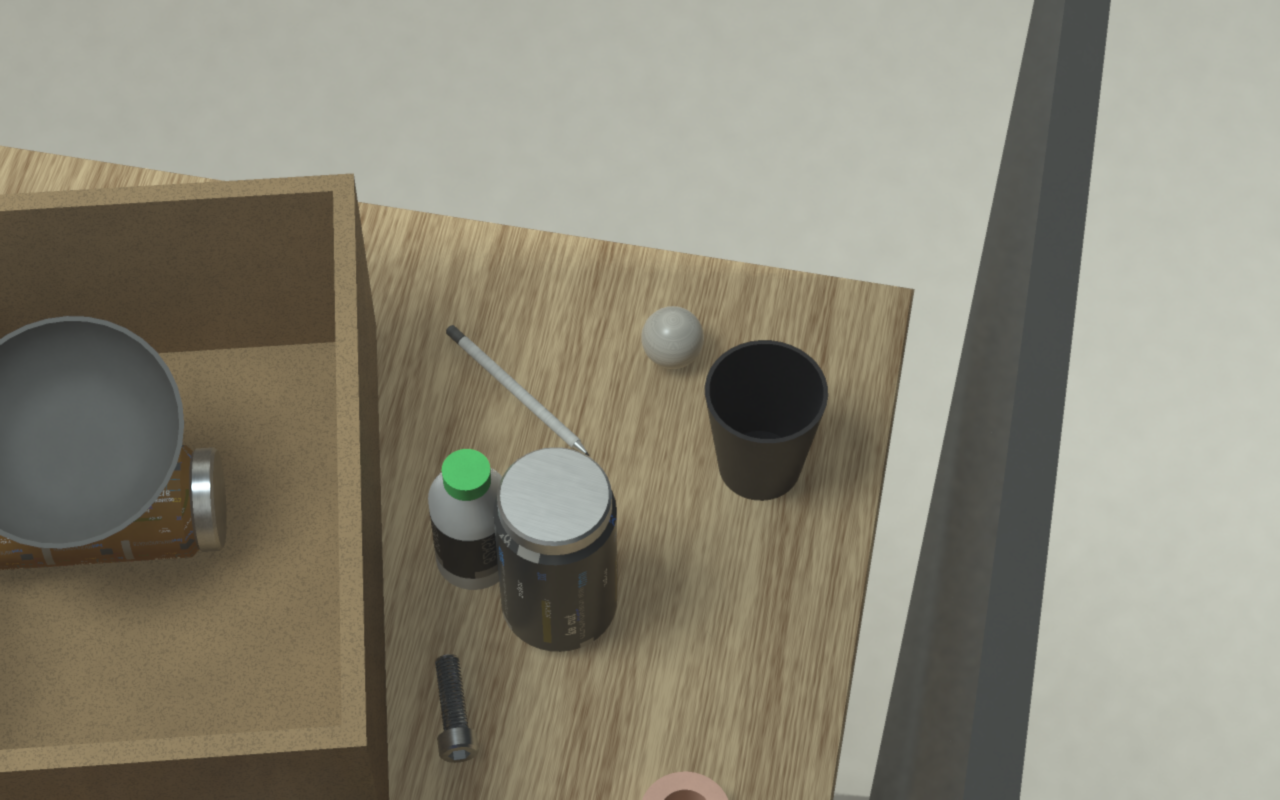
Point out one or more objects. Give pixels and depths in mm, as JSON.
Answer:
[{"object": "jar", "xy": [556, 549], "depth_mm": 1444}, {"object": "bowl", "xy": [82, 430], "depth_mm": 1537}]

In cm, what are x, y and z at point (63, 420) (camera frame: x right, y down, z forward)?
(-36.4, 1.3, 153.9)

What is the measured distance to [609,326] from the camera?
1.693m

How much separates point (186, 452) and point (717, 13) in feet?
5.252

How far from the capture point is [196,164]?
288.6 centimetres

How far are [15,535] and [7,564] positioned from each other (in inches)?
2.76

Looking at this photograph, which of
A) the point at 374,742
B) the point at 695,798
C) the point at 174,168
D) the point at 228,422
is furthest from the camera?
the point at 174,168

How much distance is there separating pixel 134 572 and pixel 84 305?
0.185m

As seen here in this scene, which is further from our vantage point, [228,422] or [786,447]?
[228,422]

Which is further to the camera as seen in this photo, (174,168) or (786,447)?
(174,168)

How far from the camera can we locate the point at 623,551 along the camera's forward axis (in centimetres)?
159.5

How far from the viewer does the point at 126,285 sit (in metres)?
1.607

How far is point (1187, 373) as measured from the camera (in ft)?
8.959

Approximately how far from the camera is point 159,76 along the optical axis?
9.712 feet

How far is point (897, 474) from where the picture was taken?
2656 mm

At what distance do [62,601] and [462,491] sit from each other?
283 mm

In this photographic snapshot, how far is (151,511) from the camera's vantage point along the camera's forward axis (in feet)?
5.024

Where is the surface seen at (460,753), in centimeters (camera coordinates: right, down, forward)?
(-11.1, 21.9, 150.8)
